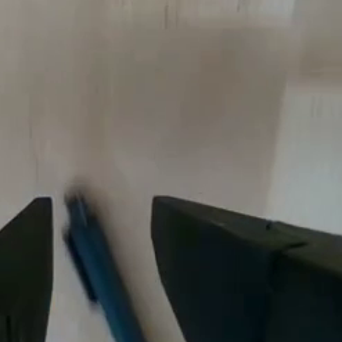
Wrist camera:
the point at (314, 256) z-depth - 63 millimetres.
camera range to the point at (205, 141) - 130 millimetres.
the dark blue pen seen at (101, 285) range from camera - 141 millimetres.
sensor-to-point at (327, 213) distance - 138 millimetres.
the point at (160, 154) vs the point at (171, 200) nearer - The point at (171, 200).
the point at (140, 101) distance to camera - 125 millimetres.
